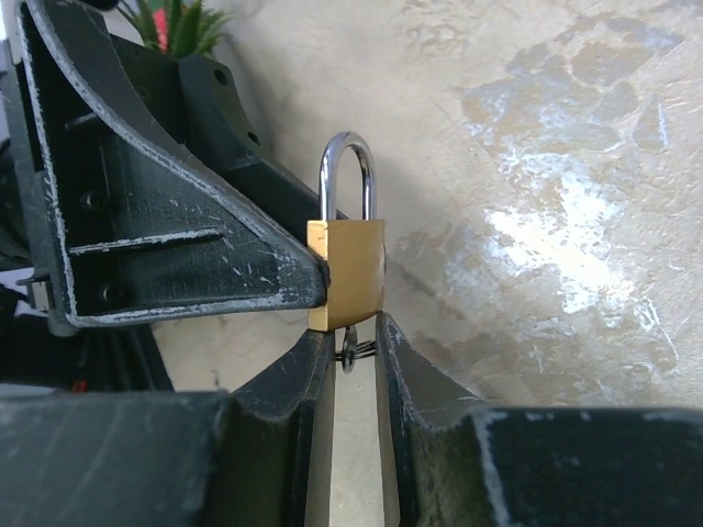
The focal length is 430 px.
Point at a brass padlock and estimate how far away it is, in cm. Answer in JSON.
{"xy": [353, 244], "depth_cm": 12.8}
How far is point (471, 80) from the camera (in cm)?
22.2
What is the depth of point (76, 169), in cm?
13.2
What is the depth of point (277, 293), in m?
0.119
